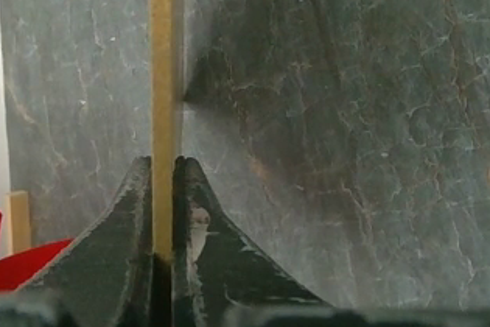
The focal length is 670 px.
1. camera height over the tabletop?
37.3 centimeters
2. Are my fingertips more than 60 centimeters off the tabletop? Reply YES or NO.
NO
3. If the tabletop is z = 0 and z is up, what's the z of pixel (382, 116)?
0.0 centimeters
